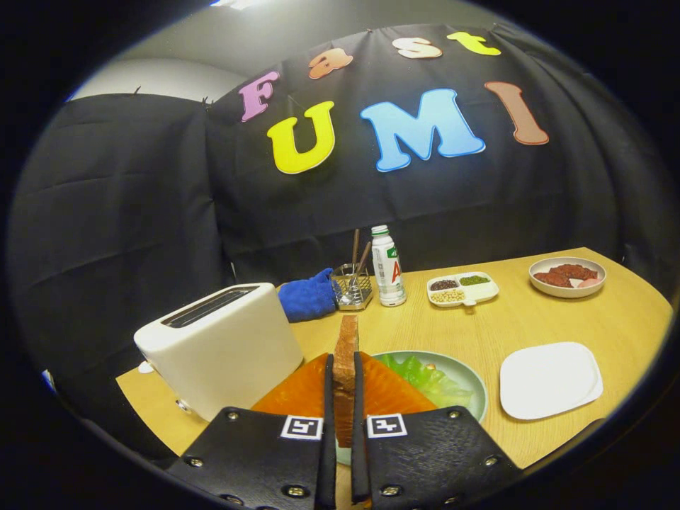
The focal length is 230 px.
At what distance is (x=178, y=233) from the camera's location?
0.859 m

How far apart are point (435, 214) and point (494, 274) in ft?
0.894

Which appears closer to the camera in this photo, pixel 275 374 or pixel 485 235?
pixel 275 374

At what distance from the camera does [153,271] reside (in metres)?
0.738

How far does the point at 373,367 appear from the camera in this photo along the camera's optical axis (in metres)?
0.116

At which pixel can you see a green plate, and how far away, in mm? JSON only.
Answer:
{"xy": [472, 386], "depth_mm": 190}

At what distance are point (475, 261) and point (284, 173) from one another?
0.767 meters

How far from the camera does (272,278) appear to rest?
97.6 centimetres

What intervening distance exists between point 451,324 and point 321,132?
79.0 cm

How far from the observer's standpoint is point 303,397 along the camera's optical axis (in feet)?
0.284

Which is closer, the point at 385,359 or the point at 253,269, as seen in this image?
the point at 385,359

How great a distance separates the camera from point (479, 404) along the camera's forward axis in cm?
15.5

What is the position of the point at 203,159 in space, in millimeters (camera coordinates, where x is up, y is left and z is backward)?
(578, 708, -963)

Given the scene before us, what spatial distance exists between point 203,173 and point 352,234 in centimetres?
86.1

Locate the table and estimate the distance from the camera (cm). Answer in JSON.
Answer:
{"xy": [518, 318], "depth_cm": 30.8}

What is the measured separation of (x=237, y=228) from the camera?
38.47 inches

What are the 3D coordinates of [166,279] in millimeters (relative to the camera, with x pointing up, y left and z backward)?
(-111, 744, -790)

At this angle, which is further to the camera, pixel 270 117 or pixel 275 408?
pixel 270 117

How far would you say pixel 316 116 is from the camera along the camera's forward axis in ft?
2.364

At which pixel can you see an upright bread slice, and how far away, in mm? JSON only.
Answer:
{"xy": [346, 354], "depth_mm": 136}
